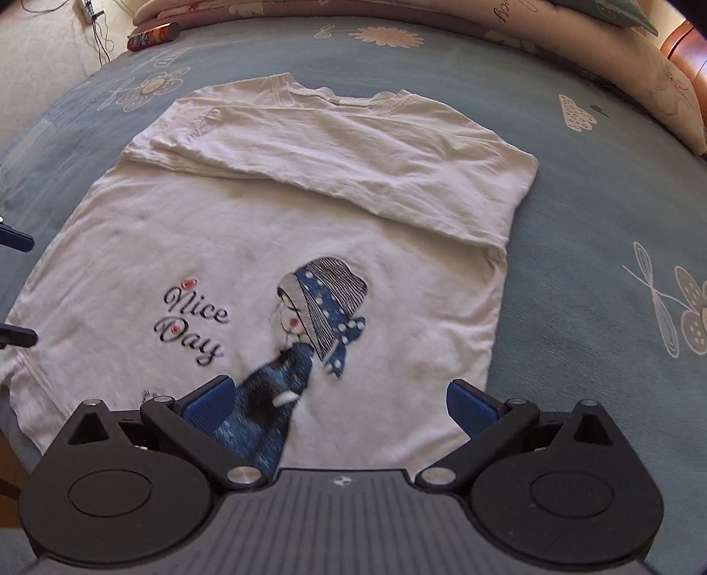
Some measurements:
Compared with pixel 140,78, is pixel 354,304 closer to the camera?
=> yes
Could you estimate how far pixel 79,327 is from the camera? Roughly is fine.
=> The estimated depth of pixel 79,327 from the camera is 23 centimeters.
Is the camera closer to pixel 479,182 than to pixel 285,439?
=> no
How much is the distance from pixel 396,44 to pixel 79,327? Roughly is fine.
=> In the real scene, pixel 396,44 and pixel 79,327 are separated by 65 centimeters, point to point.
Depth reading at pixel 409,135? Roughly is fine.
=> The camera sees pixel 409,135 at a depth of 30 centimeters.
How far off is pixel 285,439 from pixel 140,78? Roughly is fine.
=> Pixel 285,439 lies at a distance from pixel 140,78 of about 79 centimeters.
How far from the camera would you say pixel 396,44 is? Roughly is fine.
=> The image puts pixel 396,44 at a depth of 47 centimeters.
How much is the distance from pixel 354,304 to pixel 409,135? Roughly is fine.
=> A straight line from pixel 354,304 to pixel 409,135 would be 20 centimeters long.
